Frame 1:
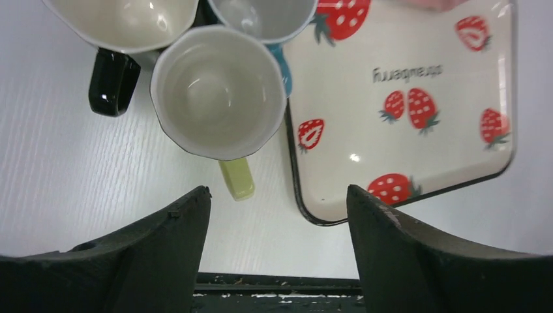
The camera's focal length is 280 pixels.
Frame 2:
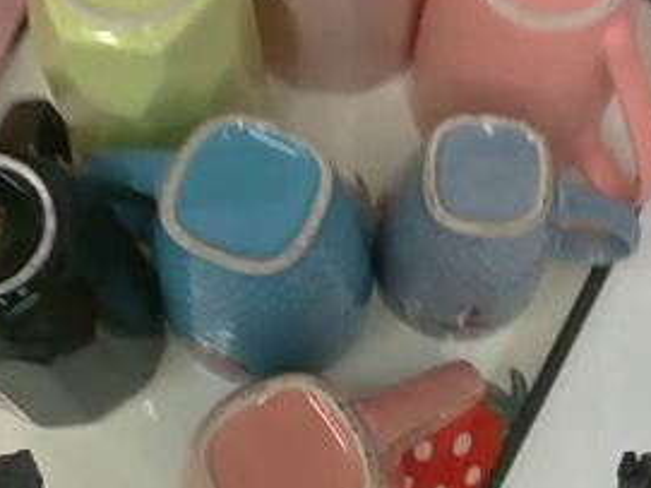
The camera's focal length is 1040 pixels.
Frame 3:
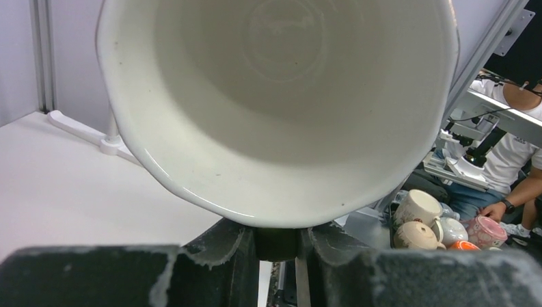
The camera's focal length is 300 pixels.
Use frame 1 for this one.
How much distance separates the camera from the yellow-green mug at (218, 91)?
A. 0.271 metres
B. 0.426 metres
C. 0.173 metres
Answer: A. 0.271 metres
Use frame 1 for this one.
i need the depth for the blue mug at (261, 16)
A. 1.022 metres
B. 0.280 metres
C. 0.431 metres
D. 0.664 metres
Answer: B. 0.280 metres
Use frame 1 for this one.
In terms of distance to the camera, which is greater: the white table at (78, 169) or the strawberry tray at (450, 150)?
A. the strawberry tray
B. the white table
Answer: A. the strawberry tray
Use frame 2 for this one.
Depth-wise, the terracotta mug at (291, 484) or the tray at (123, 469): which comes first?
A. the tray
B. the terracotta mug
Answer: B. the terracotta mug
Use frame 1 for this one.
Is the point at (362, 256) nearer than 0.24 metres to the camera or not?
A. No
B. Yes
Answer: B. Yes
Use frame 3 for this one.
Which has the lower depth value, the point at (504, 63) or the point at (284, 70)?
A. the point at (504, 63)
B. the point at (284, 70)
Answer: B. the point at (284, 70)
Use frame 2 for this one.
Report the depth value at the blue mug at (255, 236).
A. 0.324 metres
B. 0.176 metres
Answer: A. 0.324 metres
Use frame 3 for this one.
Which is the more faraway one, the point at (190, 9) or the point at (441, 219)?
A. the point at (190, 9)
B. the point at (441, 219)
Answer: B. the point at (441, 219)
